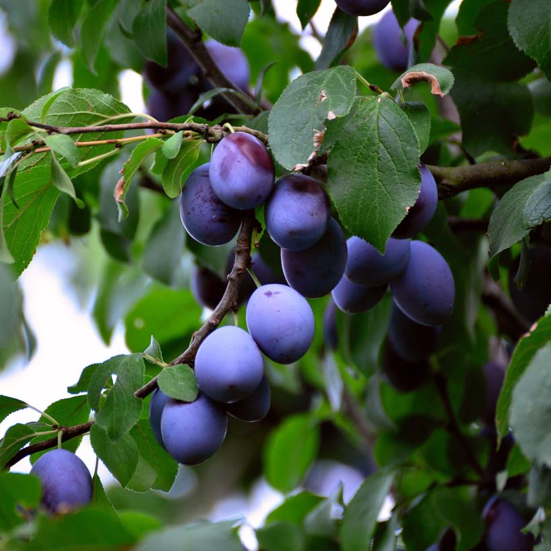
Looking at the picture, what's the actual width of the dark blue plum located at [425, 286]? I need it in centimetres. ~3.2 cm
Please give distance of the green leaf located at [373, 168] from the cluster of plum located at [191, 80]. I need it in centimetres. ~27.8 cm
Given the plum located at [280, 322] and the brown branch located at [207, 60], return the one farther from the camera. The brown branch
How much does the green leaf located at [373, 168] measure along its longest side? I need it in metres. ~0.066 m
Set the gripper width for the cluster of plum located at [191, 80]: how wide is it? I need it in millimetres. ~68 mm
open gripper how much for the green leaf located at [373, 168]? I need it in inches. ~1.6 in
